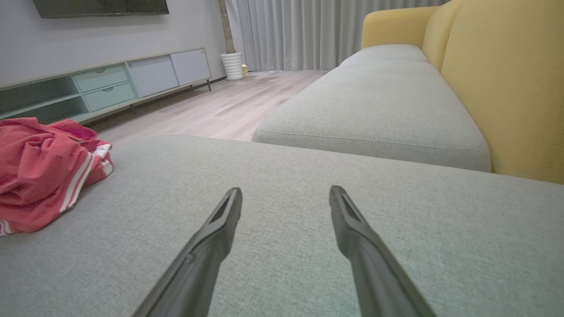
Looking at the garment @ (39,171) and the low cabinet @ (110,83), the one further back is the low cabinet.
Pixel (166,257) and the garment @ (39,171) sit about 0.22m from each other.
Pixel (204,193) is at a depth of 0.28m.
